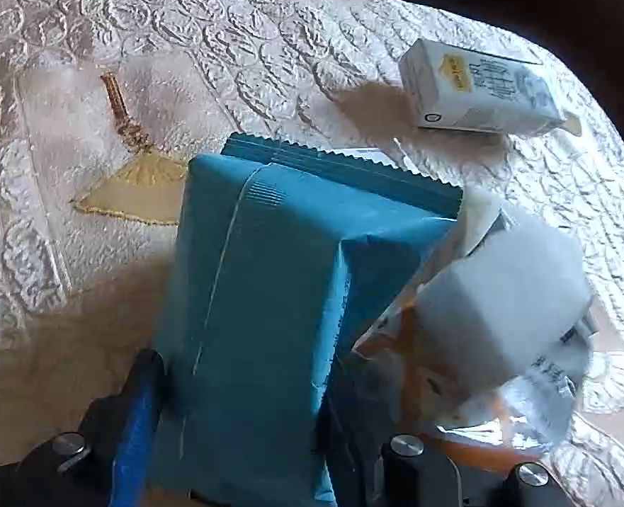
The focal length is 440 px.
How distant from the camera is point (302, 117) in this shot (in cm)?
23.9

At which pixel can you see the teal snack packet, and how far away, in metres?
(278, 308), 0.106 metres

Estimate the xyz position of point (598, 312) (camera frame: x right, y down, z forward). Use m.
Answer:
(0.195, 0.037, 0.248)

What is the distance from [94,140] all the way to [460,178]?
0.207m

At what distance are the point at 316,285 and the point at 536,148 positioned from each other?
0.296m

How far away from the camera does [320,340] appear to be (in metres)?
0.103

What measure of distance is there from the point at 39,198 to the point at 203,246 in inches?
3.89

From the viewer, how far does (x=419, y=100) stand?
0.827 feet

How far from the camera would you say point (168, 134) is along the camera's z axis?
0.658 ft

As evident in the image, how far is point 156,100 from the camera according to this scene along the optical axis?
210 millimetres

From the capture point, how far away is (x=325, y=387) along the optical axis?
4.07 inches

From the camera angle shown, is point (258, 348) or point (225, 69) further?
point (225, 69)

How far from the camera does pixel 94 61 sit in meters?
0.210

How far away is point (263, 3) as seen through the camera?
0.946ft

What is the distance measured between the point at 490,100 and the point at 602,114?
0.298 meters

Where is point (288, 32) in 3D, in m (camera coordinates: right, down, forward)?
(-0.011, -0.151, 0.275)

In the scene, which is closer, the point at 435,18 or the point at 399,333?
the point at 399,333

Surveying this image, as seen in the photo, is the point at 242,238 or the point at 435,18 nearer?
the point at 242,238
